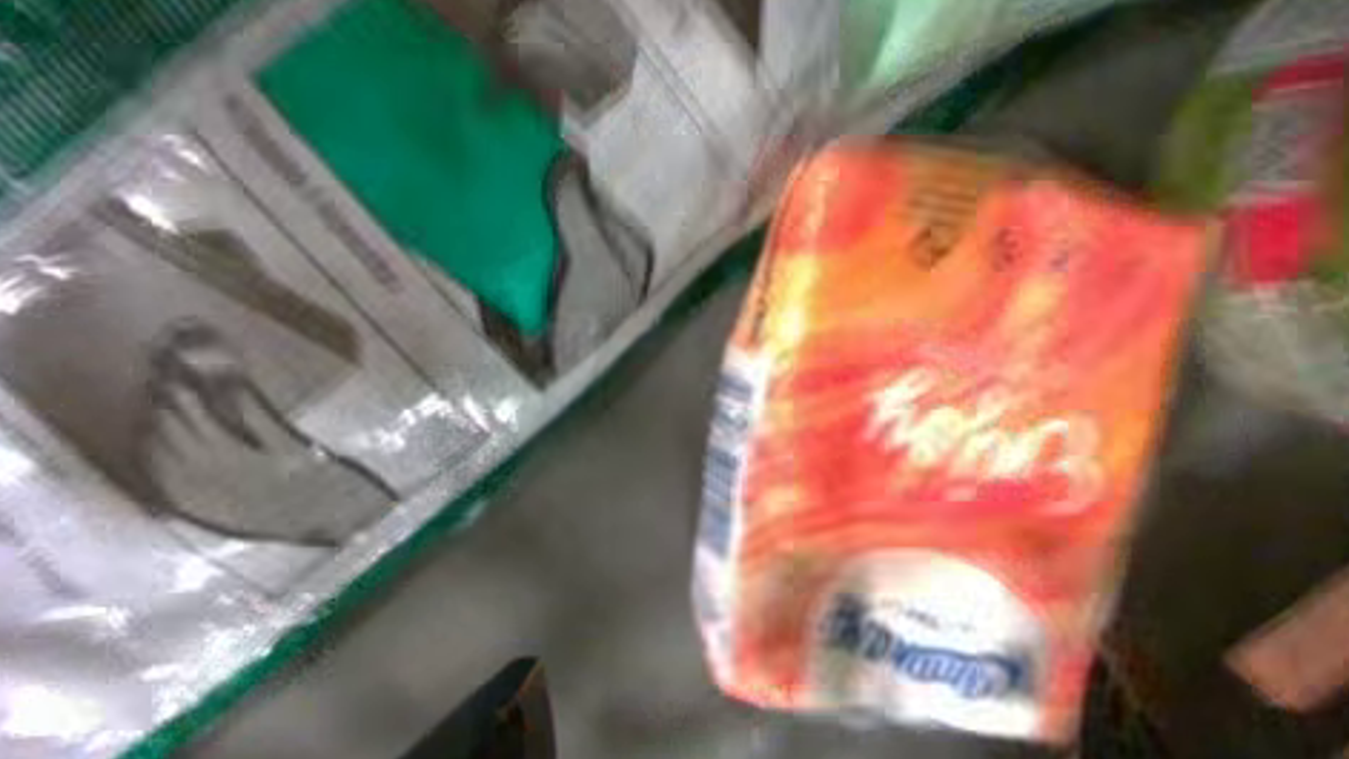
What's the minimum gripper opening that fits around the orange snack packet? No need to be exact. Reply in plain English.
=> I'd put it at 0.06 metres.
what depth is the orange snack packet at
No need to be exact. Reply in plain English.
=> The camera is 0.12 metres from the orange snack packet.
